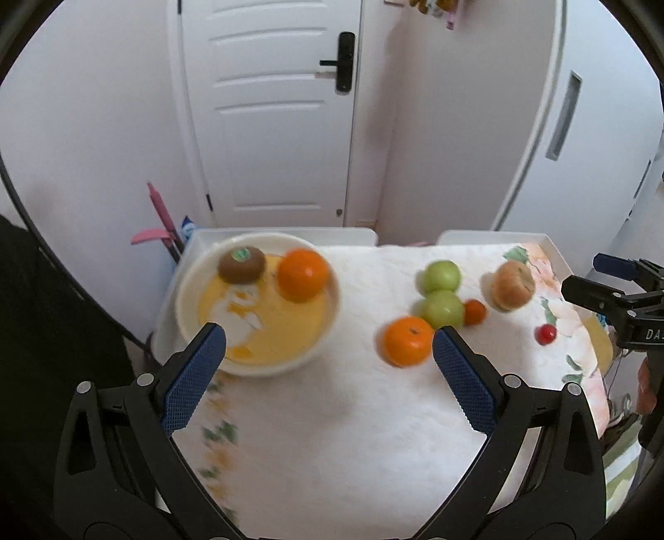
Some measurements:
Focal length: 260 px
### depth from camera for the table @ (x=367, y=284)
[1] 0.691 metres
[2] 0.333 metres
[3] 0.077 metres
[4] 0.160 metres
[2]

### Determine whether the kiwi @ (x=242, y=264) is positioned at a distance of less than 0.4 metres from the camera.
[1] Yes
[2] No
[1]

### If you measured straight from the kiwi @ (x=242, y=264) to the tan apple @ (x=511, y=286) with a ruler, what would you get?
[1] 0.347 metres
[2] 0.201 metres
[1]

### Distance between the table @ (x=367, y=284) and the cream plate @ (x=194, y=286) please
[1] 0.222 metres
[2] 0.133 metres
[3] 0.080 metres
[1]

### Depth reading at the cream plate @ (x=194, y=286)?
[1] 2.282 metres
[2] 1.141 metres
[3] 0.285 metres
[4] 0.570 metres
[3]

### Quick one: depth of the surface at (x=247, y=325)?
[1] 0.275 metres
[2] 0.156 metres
[1]

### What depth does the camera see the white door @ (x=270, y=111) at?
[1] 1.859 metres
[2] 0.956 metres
[2]

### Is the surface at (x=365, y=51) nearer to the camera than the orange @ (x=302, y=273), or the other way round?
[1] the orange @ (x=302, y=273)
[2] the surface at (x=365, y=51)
[1]

